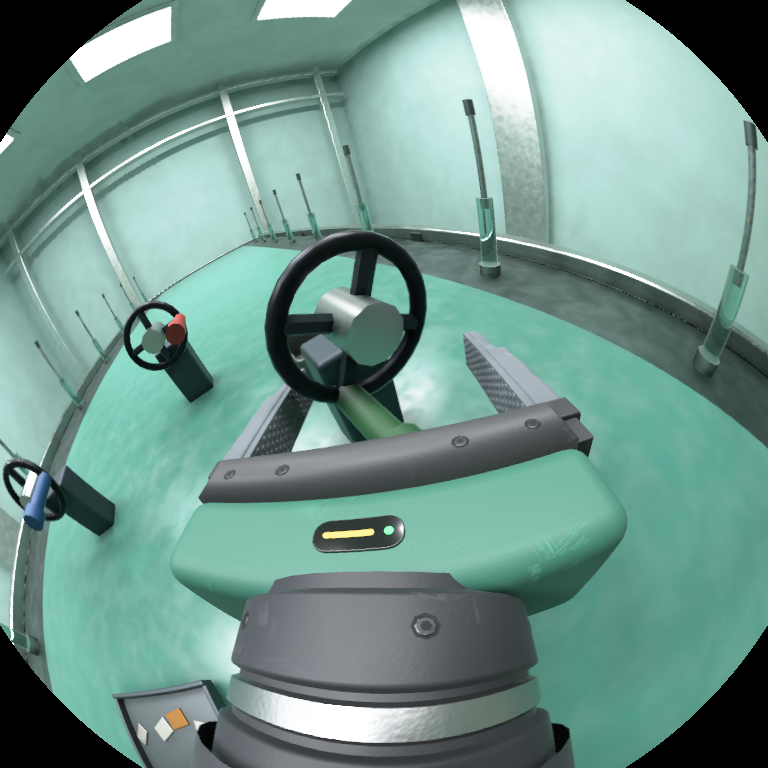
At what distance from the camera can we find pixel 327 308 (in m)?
0.149

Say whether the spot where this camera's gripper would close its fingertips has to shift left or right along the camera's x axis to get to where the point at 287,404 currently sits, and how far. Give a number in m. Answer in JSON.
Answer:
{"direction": "left", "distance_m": 0.055}

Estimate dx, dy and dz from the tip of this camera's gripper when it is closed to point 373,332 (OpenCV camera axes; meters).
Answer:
(-0.007, -0.015, -0.046)

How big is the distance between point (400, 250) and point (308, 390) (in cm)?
9.6

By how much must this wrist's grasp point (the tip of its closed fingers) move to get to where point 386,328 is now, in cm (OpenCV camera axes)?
(0.0, -1.7, -4.2)

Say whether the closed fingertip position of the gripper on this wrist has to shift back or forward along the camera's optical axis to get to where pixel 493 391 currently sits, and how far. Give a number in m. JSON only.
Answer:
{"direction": "back", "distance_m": 0.056}

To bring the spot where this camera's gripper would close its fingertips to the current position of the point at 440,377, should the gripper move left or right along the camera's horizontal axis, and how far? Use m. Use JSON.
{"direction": "right", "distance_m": 0.063}

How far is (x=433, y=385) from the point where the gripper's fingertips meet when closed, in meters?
0.128

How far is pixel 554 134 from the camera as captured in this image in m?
1.130

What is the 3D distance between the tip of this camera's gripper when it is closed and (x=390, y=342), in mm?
38

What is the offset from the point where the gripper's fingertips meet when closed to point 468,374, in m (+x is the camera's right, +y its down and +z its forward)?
(0.095, 0.001, 0.115)

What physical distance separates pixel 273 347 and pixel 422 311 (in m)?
0.098

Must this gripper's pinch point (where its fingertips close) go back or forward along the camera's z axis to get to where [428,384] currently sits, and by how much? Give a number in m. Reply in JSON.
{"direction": "forward", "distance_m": 0.118}

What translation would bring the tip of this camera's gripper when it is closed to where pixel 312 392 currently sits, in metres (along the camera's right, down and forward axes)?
(-0.042, 0.017, -0.031)

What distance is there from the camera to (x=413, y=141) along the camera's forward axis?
2.162 m

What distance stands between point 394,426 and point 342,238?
99mm

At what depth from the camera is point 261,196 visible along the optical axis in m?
2.619

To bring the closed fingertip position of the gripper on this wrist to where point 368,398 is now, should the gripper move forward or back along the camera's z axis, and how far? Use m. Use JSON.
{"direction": "back", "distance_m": 0.027}

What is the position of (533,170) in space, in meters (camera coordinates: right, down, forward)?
(1.149, -1.640, 1.421)

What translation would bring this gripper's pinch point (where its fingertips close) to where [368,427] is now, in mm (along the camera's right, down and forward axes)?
(-9, 35, -41)
